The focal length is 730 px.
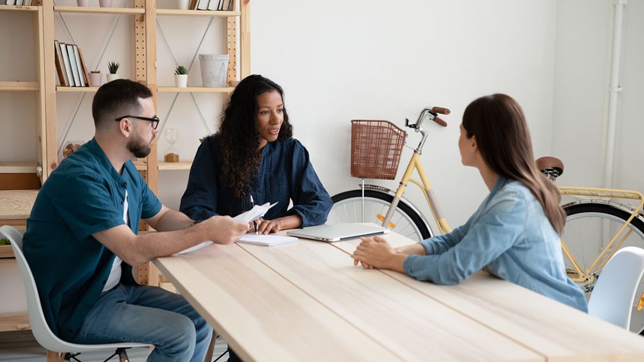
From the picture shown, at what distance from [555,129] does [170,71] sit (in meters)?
2.43

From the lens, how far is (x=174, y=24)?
12.9ft

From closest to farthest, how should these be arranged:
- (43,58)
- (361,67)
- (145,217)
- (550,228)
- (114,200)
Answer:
(550,228), (114,200), (145,217), (43,58), (361,67)

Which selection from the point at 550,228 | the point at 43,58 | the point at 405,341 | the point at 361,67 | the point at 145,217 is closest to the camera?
the point at 405,341

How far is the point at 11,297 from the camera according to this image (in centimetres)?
382

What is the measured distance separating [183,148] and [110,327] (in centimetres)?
194

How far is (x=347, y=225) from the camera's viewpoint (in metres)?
2.67

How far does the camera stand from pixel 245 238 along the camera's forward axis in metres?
2.45

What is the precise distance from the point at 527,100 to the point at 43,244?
10.9 ft

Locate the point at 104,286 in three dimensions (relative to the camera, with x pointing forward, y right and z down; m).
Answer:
(2.29, -0.68, 0.33)

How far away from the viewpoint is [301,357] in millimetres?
1307

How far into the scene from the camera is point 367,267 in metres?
2.02

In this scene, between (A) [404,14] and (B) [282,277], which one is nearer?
(B) [282,277]

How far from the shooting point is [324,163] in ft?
14.2

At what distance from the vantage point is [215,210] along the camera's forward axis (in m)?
2.86

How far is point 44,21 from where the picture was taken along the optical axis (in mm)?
3455

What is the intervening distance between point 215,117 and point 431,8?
57.8 inches

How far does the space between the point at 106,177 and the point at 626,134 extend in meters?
3.01

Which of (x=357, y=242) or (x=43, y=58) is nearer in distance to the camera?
(x=357, y=242)

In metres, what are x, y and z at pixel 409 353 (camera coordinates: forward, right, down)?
(1.33, 0.16, 0.31)

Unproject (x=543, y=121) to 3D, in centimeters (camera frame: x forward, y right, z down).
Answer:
(467, 142, -38)

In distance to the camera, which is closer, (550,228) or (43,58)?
(550,228)

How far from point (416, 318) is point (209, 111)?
2.70 m
